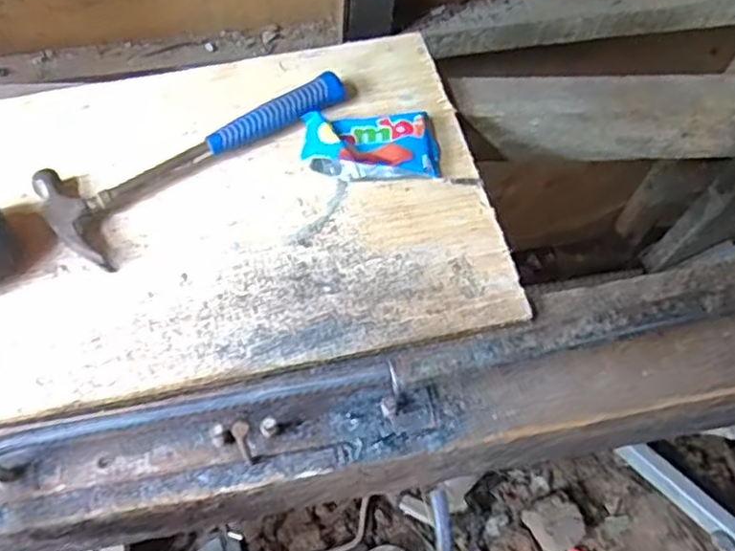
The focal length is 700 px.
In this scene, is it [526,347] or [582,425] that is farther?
[582,425]

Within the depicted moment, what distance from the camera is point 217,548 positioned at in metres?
1.277

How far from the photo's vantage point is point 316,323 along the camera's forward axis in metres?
0.513

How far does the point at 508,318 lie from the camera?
1.733 feet

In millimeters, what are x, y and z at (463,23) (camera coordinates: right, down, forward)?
(120, -316, 873)

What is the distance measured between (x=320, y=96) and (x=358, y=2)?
0.744ft

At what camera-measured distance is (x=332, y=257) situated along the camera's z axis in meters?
0.542

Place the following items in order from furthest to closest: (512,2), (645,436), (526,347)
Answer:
(512,2)
(645,436)
(526,347)

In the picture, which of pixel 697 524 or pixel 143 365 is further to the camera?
pixel 697 524

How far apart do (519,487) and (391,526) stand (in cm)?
24.5

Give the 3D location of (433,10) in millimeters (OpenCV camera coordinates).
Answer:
(81, -333, 869)

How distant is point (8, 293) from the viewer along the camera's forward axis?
0.521 metres

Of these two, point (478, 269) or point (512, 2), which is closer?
point (478, 269)

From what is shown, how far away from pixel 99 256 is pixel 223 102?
0.177 meters

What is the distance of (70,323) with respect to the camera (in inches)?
19.89

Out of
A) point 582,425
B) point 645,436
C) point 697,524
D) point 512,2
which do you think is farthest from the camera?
point 697,524

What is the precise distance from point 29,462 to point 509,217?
1.102 meters

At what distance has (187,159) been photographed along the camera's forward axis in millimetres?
569

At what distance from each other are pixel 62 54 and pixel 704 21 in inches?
32.63

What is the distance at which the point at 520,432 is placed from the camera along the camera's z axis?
49.5 cm

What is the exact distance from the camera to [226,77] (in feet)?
2.066

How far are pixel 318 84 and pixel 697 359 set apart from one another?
1.223 feet

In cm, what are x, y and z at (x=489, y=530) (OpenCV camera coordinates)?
(21.9, 46.0, 128.0)
